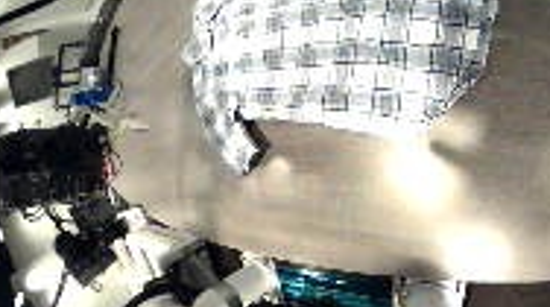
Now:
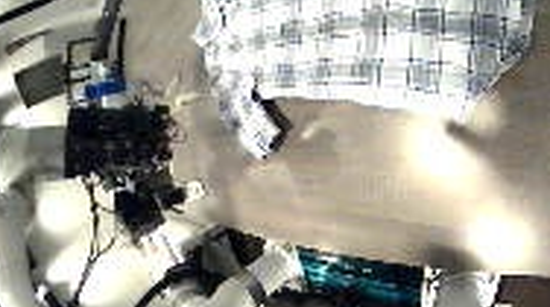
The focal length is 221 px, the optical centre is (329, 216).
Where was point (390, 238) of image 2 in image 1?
[359, 250]
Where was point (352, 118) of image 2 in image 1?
[325, 139]
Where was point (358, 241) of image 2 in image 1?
[330, 253]
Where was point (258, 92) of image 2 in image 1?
[240, 112]
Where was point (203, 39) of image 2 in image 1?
[191, 58]
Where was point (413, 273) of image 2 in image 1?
[384, 284]
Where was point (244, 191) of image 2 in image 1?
[224, 206]
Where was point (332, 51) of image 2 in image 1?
[306, 78]
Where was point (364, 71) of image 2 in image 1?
[334, 98]
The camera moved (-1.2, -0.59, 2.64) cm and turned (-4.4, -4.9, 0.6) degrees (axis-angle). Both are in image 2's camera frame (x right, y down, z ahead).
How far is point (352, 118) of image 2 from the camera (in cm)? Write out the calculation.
Same point in image 1: (325, 139)
Lens distortion: too large to triangulate
Depth ≈ 27.3 cm
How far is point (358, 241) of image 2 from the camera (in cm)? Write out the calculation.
Same point in image 1: (330, 253)
Lens distortion: small
Without the rotation = (330, 253) rotated by (4.4, 4.9, -0.6) degrees = (349, 236)
Shift in x = 349 - 358 = -9 px, too small to triangulate
Depth ≈ 35.1 cm
